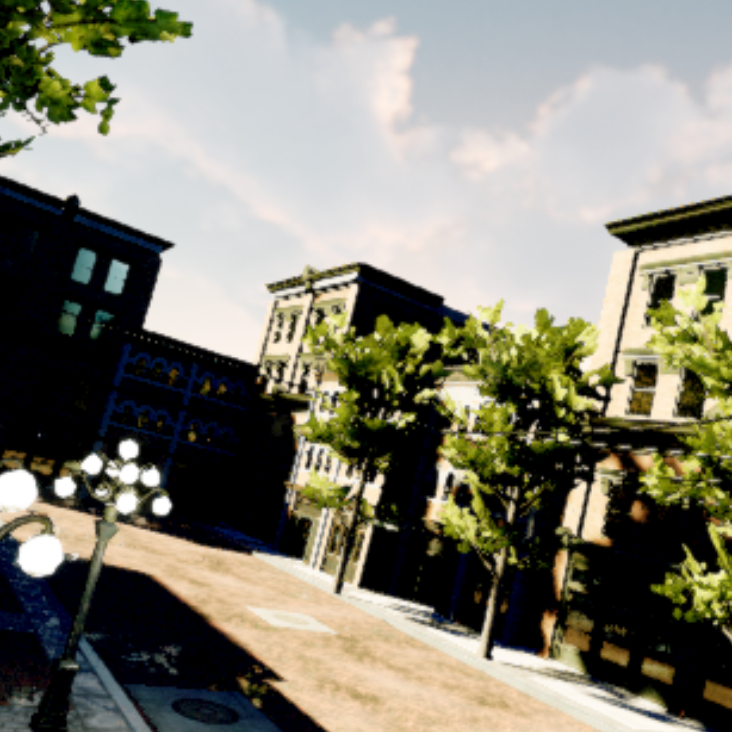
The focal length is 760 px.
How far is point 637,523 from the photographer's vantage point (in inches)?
911

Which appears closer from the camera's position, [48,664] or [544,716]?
[48,664]

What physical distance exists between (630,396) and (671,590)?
389 inches

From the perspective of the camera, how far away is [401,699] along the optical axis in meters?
15.5

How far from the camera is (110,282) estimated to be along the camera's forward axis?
142ft

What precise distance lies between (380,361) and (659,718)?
1411cm

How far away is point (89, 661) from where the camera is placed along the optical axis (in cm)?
1250

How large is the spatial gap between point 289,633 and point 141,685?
293 inches

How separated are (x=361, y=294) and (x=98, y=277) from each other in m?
15.1

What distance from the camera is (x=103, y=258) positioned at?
1687 inches

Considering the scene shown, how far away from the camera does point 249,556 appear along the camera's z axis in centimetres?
3354

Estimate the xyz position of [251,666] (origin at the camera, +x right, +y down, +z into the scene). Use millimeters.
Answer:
(-2311, 6110, 15252)

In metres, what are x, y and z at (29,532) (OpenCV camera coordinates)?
(-11.18, 5.61, 25.34)

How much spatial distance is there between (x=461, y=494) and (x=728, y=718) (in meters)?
12.6

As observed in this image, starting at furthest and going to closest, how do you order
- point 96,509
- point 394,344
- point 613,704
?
point 96,509, point 394,344, point 613,704

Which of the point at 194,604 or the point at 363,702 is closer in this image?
the point at 363,702

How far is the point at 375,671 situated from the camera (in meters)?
17.5

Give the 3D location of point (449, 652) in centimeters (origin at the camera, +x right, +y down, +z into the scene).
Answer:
(243, 836, 2186)

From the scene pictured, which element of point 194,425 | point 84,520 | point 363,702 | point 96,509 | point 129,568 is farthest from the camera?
point 194,425

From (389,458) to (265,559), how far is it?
9.08 metres

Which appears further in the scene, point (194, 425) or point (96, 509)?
point (194, 425)

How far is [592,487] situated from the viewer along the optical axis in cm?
2505

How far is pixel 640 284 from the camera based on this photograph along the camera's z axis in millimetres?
25845
